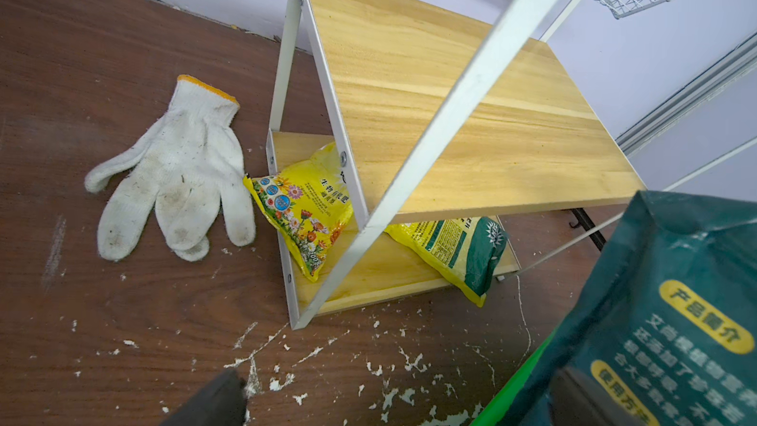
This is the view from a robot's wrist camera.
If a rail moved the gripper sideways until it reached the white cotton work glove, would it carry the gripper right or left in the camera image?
left
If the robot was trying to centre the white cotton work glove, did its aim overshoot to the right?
yes
